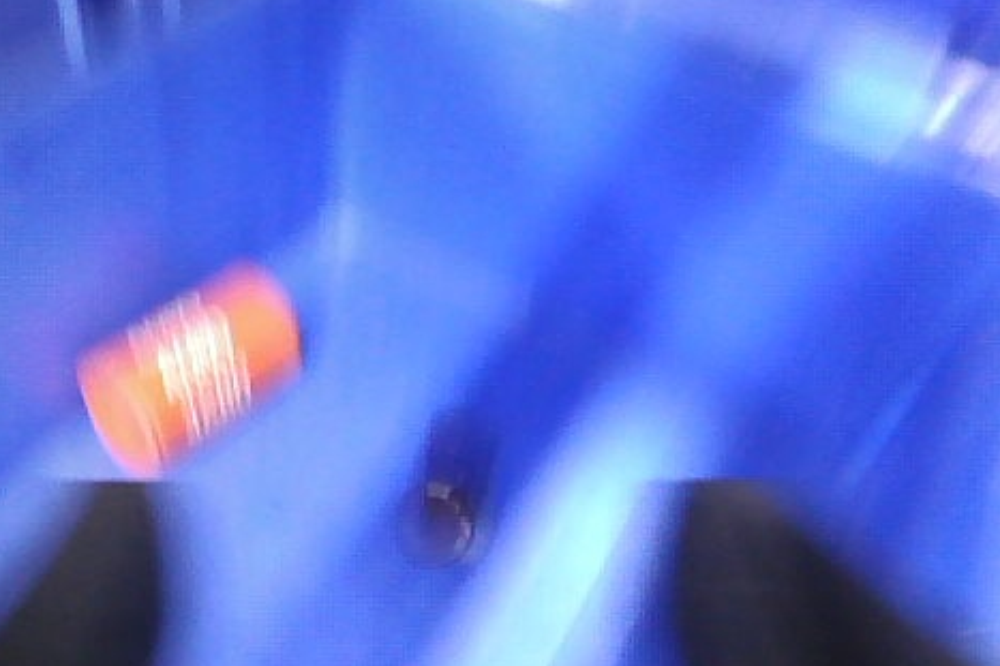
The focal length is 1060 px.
Query: The orange cylinder @ (189, 369) width, in centimeters?
Result: Roughly 5.3 cm
Query: How much distance separates the camera from the blue bin @ (741, 277), in centimeters?
Result: Roughly 46.5 cm
Query: Estimate depth: the orange cylinder @ (189, 369). I need it in centimeters.
Result: Roughly 39.8 cm
Query: Give me the range from the camera to the cylindrical capacitor @ (442, 515). I need it in centimeters.
Result: Roughly 42.1 cm
Query: Distance of the blue bin @ (741, 277) relative to the orange cylinder @ (189, 369), in centimeters?
Result: Roughly 23.9 cm
